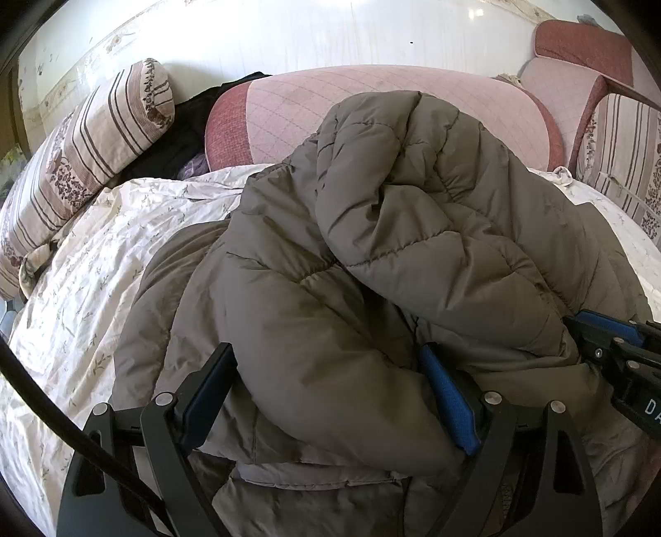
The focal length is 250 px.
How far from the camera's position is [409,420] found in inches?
2.73

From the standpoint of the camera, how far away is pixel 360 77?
0.34 meters

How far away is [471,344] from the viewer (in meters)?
0.09

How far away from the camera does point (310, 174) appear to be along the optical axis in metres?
0.13

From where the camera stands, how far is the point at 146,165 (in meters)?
0.39

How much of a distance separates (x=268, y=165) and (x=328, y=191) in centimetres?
32.0

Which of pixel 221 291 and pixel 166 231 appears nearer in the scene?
pixel 221 291

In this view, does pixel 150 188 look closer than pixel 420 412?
No

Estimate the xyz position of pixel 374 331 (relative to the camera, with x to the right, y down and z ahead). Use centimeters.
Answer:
(1.9, 2.4, 10.7)

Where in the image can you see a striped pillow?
[83, 153]

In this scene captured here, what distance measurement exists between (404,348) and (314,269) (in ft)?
0.17

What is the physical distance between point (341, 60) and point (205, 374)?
721 mm

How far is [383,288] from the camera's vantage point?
9.5cm

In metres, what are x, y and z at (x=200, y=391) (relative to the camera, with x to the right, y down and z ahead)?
(-0.044, 0.039, 0.072)

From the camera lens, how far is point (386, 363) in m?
0.09

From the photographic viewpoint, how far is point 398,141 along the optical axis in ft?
0.38

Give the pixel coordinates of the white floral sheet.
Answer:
(83,269)

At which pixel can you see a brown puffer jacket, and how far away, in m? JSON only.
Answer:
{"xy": [372, 248], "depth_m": 0.094}

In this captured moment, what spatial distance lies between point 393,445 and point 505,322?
0.201 feet

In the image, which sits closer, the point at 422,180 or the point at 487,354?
the point at 487,354
